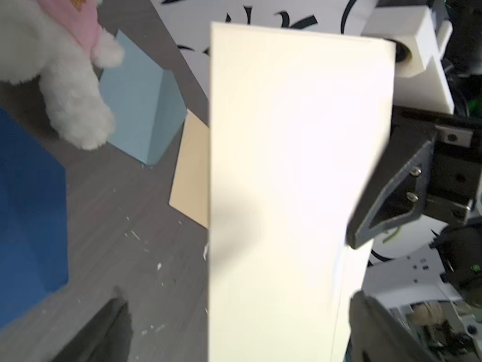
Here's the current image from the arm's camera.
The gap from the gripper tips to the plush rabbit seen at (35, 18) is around 32 cm.
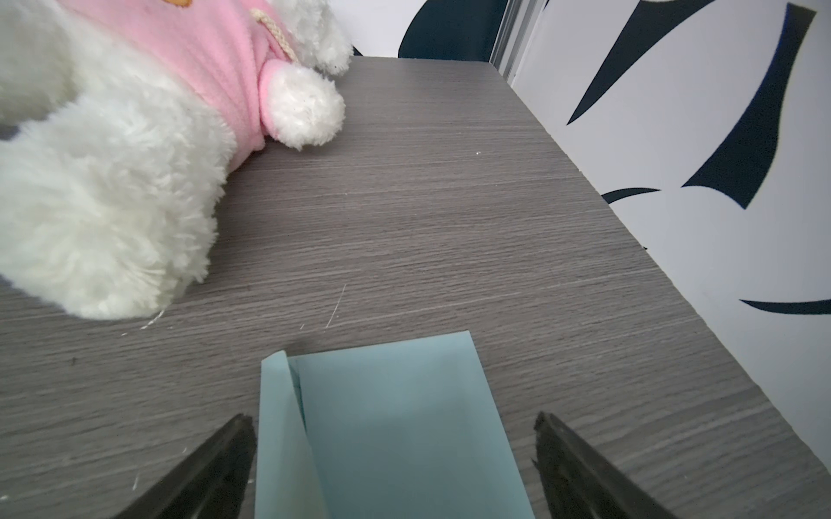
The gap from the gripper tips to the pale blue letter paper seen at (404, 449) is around 4 cm.
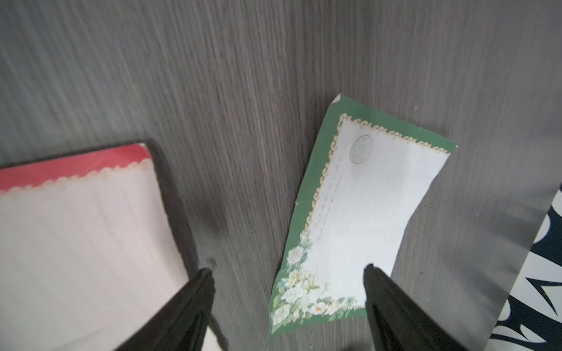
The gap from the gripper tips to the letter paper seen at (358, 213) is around 7 cm.
